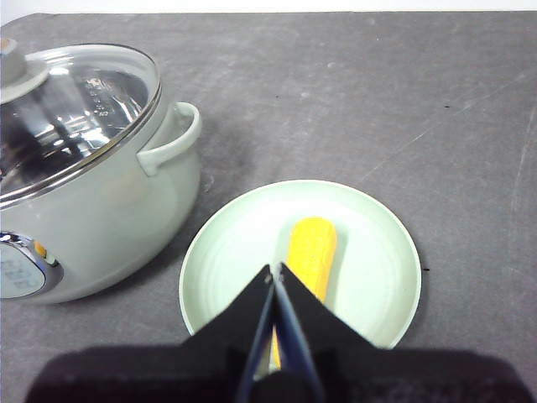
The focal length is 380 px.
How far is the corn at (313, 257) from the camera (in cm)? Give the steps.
True size ≈ 3.7 cm
Opposite edges: (288, 252), (331, 261)
Apparent size = √((331 − 288)² + (261 − 252)²) = 44 px
Distance from the camera = focal length × true size / apparent size = 380 × 3.7 / 44 = 32.0 cm
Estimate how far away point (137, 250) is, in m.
0.329
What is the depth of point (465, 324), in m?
0.292
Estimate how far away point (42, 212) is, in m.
0.263
